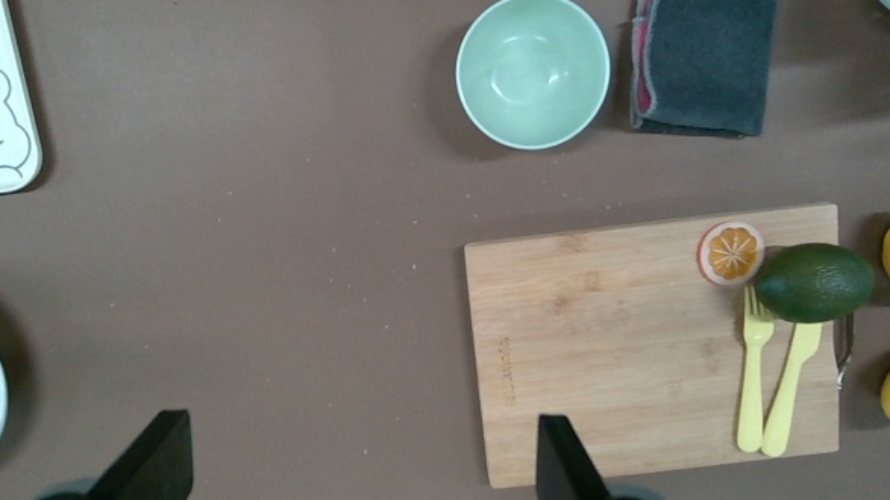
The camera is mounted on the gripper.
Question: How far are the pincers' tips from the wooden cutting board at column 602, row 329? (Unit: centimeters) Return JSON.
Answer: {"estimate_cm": 41.4}

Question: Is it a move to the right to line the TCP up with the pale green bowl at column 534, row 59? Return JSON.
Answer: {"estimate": true}

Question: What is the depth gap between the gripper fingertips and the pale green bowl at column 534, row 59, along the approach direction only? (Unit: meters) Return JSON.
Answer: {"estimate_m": 0.349}

